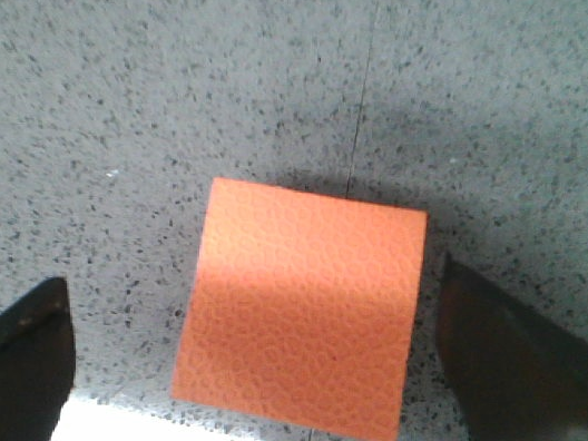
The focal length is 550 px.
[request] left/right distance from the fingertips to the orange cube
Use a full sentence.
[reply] The side offset from the fingertips to the orange cube works out to 1.1 centimeters to the right.
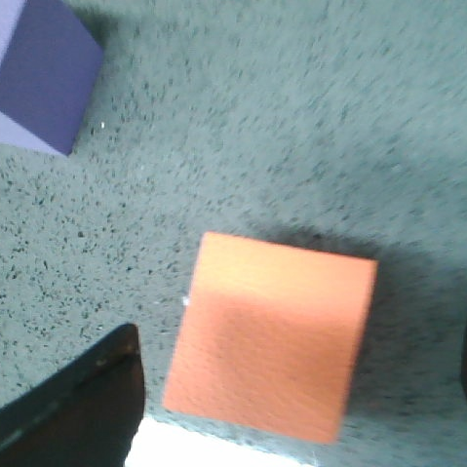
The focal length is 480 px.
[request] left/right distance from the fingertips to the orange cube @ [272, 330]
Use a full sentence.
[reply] The side offset from the fingertips to the orange cube @ [272, 330] works out to 1.0 centimeters to the left.
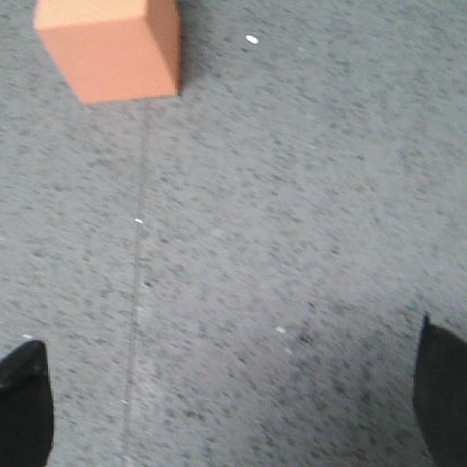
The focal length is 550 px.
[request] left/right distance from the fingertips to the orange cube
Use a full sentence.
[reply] The side offset from the fingertips to the orange cube works out to 6.3 centimeters to the left.
